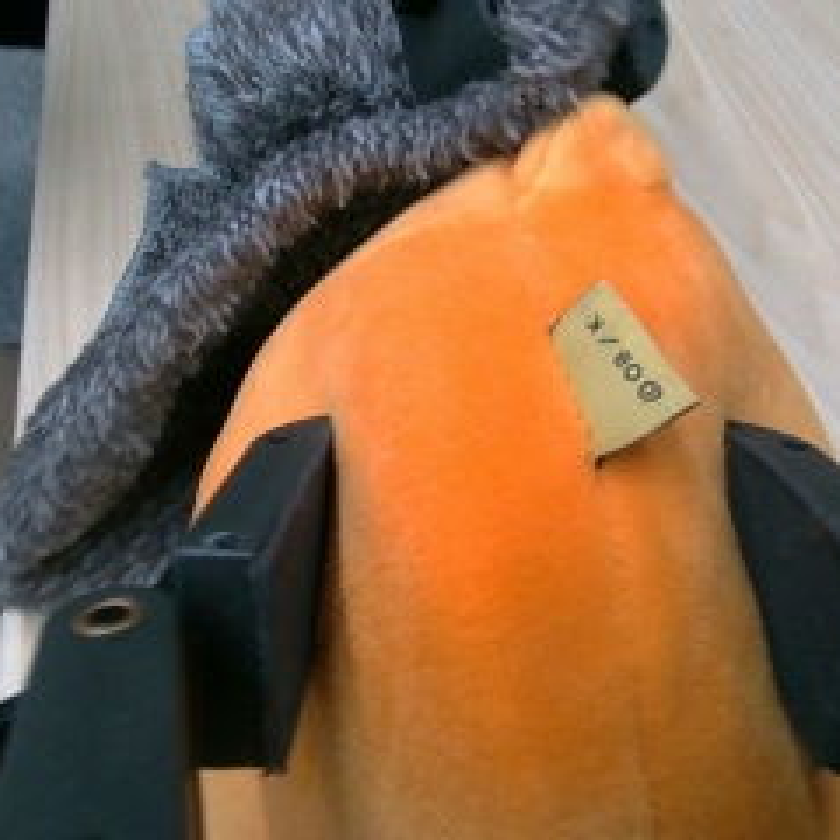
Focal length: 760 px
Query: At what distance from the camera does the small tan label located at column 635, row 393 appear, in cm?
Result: 8.3 centimeters or so.
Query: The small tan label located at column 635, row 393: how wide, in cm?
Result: Something like 1.1 centimeters.
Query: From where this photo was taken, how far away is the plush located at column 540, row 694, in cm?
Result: I'd say 7.3 centimeters.
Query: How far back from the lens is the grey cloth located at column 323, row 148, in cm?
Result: 13.0 centimeters or so.
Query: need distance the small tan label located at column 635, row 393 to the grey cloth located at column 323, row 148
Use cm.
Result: ~7.6 centimeters
